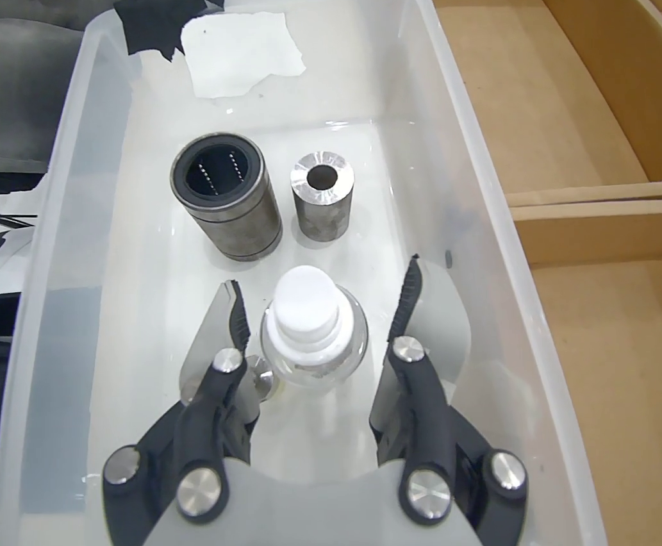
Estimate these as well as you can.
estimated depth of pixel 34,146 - 15.2 inches
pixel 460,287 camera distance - 6.0 inches
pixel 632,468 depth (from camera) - 6.7 inches
